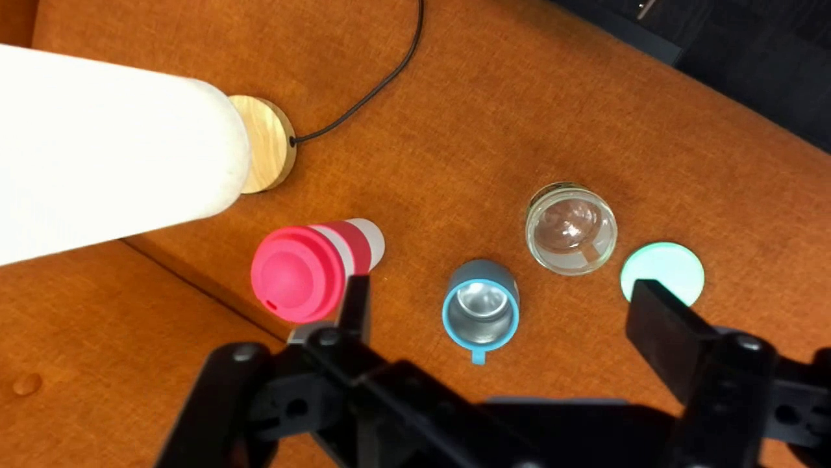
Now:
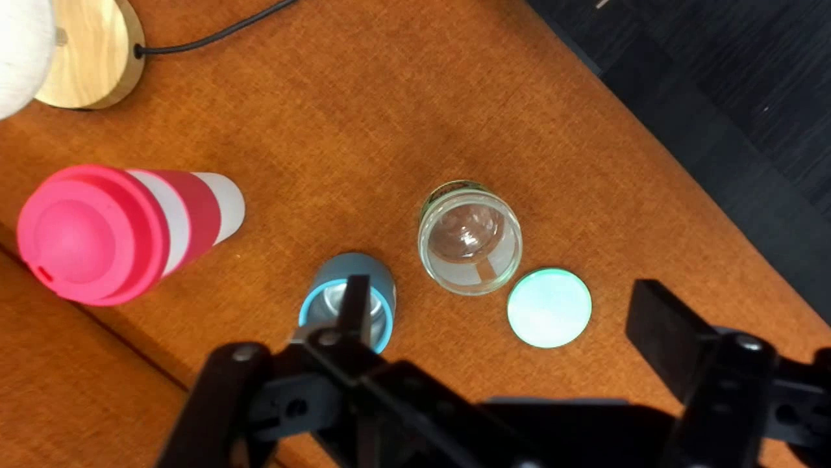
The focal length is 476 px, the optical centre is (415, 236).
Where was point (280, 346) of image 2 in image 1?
[430, 348]
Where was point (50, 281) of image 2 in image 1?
[275, 309]
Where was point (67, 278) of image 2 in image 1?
[285, 305]
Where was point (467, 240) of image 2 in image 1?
[572, 232]
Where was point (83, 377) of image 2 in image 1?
hidden
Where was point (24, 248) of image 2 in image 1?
[256, 290]
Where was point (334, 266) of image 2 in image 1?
[461, 274]
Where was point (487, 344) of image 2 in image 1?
[609, 322]
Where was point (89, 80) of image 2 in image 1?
[264, 170]
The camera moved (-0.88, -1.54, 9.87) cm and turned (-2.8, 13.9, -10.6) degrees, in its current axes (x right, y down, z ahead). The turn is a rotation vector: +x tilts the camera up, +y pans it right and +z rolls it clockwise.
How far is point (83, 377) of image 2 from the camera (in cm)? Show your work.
Same point in image 1: hidden, so can't triangulate
Estimated depth ≈ 47.4 cm
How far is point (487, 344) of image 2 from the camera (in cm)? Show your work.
Same point in image 1: (609, 322)
Lens distortion: small
Corrected for the turn = (609, 322) rotated by (2.8, -13.9, 10.6) degrees = (468, 315)
Shift in y = 315 - 344 = -29 px
Pixels from centre = 315 - 236 = 79 px
Depth = (focal length × move down - pixels from centre × move ahead) / shift = (476 × (-1.54) - 79 × 9.87) / (-29) = (-733.04 - 779.73) / (-29) = -1512.77 / (-29) = 52.2 cm
